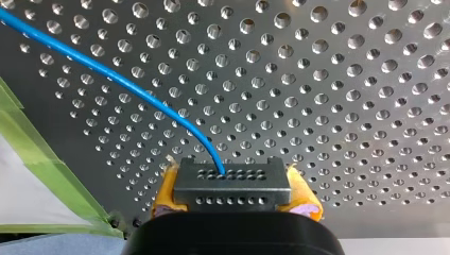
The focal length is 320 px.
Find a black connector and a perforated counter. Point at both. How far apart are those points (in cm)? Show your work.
Black connector: pixel (231, 180), depth: about 11.8 cm
Perforated counter: pixel (360, 106), depth: about 22.1 cm
Difference across the image: about 9.7 cm
Depth difference = 22.1 - 11.8 = 10.3 cm
Distance = sqrt(difference across the image^2 + depth difference^2) = sqrt(9.7^2 + 10.3^2) = 14.1 cm
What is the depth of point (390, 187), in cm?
28.0
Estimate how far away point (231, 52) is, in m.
0.20
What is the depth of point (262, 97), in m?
0.22
